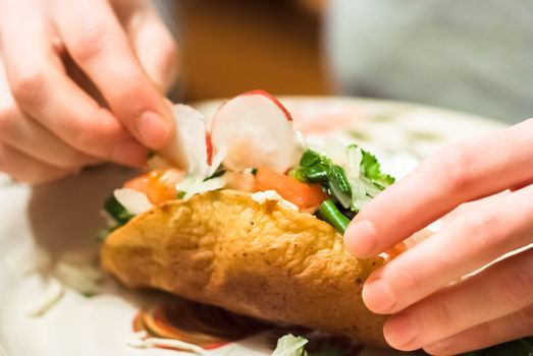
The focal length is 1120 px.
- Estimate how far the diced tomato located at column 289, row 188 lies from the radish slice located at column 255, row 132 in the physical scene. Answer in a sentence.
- I get 2.7 centimeters.
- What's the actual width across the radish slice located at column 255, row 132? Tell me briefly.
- About 3.1 centimeters, judging by the image.
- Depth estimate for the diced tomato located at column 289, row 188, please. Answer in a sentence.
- Its depth is about 41.7 centimeters.
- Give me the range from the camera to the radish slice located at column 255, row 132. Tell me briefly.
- Roughly 42.8 centimeters from the viewpoint.
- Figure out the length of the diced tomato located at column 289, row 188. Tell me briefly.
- Approximately 2.7 centimeters.
